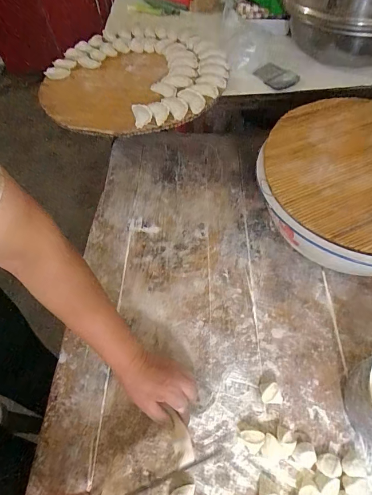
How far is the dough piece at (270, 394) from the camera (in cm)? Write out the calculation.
Endpoints: (272, 382), (272, 404)
True span ≈ 3.4 cm
Span in the image = 404 - 382 = 22 px
Focal length ≈ 320 px
Depth = focal length · true span / span in the image = 320 · 3.4 / 22 = 49.5 cm
